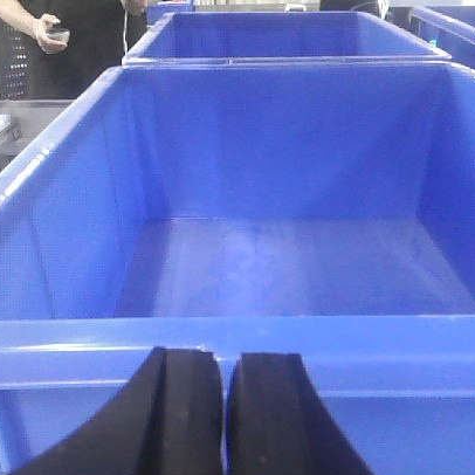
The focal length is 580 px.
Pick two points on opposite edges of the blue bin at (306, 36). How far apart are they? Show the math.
Real span ≈ 33.9 cm
Endpoints: (140, 39), (412, 35)
Span in pixels = sqrt((412 - 140)^2 + (39 - 35)^2) = 272 px
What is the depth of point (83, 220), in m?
0.404
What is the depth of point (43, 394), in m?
0.193
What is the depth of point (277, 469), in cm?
7.8
